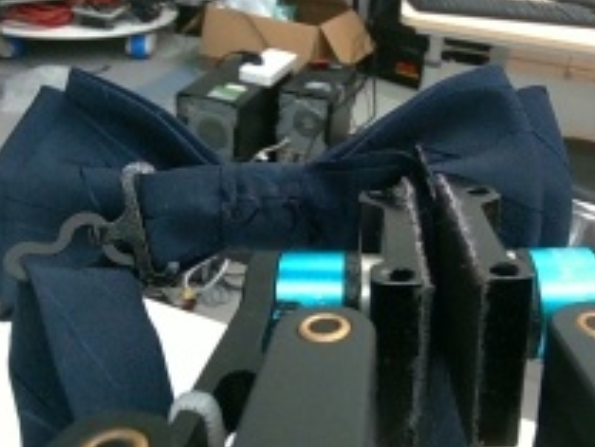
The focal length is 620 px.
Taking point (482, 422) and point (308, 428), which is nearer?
point (308, 428)

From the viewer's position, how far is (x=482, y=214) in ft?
0.298

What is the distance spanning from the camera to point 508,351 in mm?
77

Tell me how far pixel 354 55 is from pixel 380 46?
25.4 centimetres

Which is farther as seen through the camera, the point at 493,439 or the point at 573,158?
the point at 573,158

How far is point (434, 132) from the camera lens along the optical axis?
128mm

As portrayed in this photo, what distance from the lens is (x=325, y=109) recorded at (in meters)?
1.660

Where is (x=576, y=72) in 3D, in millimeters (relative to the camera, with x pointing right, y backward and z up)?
(789, -1667, 427)

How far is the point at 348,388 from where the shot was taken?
0.059 meters

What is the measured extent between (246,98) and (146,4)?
1.569 metres

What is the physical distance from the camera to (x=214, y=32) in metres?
2.553

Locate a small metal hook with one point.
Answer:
(69,232)

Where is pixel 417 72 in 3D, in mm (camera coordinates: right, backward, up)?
(550, -2773, 690)

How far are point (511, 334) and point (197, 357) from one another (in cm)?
34.4

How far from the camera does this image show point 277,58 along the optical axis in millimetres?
1727

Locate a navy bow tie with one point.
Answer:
(226, 200)

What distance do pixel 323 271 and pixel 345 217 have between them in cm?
5.0

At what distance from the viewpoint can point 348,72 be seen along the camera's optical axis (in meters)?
1.832

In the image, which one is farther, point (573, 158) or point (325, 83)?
point (325, 83)
